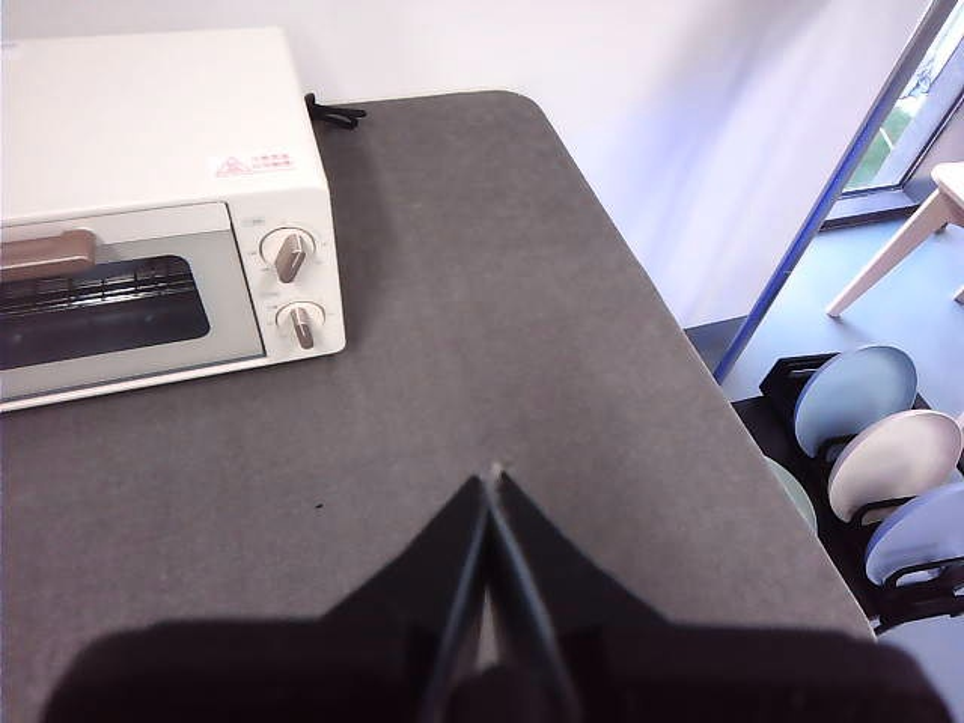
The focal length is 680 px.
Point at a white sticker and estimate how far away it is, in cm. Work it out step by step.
Location: (246, 164)
Opposite edges: (210, 168), (292, 159)
Size in pixels = sqrt((292 - 210)^2 + (168 - 159)^2) = 82 px
Real size ≈ 5.1 cm
Distance from the camera = focal length * real size / size in pixels = 680 * 5.1 / 82 = 42.3 cm
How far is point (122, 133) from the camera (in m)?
0.451
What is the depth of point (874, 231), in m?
2.193
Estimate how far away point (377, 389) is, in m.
0.590
